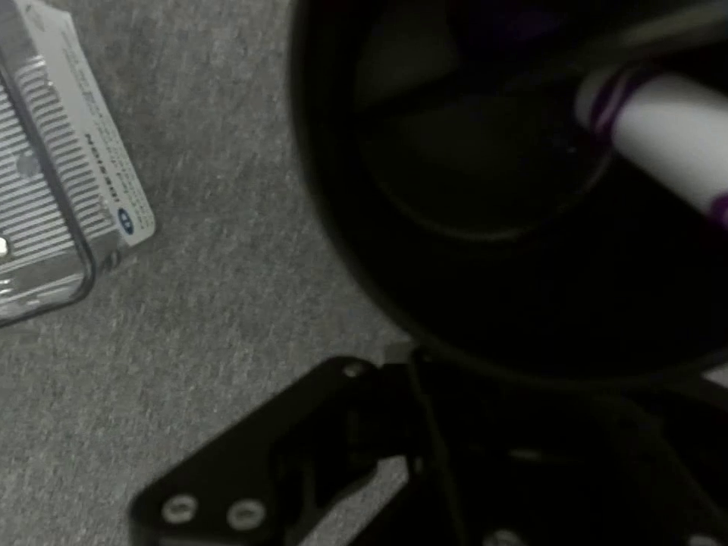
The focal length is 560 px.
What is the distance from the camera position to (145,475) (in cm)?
25.6

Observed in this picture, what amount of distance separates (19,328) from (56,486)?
0.252ft

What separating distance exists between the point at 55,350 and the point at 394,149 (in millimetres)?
181

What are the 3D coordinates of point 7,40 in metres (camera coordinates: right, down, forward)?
(-0.098, -0.064, 0.154)

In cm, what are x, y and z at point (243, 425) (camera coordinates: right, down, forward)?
(-2.2, 2.8, 10.1)

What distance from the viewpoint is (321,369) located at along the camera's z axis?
0.12m

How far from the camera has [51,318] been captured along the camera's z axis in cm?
24.1

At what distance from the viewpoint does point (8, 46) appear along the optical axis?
154 mm

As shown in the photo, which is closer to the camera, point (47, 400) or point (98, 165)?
point (98, 165)

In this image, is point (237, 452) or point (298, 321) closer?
point (237, 452)

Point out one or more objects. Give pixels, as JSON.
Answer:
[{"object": "cup", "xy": [486, 302]}]

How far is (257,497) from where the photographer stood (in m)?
0.09

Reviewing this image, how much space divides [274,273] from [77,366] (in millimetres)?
98

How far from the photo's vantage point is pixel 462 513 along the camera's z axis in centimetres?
7.3

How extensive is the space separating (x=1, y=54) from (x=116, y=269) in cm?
10.4

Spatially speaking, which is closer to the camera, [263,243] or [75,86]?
[75,86]

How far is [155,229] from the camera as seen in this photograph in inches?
9.12

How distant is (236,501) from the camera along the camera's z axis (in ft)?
0.28
